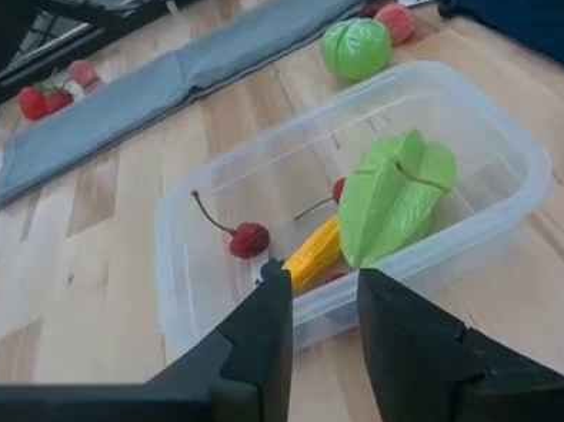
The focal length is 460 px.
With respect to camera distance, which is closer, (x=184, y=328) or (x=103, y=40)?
(x=184, y=328)

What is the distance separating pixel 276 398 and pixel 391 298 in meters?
0.028

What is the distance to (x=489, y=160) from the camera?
0.706 feet

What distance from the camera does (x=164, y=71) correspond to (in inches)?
19.32

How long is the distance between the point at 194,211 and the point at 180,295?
0.065m

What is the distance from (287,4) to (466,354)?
480 millimetres

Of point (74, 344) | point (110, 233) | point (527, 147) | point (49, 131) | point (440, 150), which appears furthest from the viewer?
point (49, 131)

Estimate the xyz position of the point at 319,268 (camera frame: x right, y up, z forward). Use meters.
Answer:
(0.019, -0.029, 0.235)

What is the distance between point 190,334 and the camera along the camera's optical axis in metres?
0.194

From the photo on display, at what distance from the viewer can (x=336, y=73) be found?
0.351m

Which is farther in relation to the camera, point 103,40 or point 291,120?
point 103,40

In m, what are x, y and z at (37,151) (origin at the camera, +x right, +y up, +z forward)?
(-0.259, 0.063, 0.487)

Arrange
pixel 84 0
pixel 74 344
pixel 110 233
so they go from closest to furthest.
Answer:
pixel 74 344
pixel 110 233
pixel 84 0

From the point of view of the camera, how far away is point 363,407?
0.196m

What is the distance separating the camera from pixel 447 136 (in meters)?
0.248

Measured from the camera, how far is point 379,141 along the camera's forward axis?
243 millimetres

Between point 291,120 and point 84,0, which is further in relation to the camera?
point 84,0

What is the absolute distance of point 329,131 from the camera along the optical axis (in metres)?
0.265

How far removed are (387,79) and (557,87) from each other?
0.348 ft

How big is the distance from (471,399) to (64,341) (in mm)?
297

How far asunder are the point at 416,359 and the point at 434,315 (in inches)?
0.41

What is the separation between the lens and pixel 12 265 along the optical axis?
0.381m

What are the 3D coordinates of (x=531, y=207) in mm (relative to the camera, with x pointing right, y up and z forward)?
(93, 1, 171)
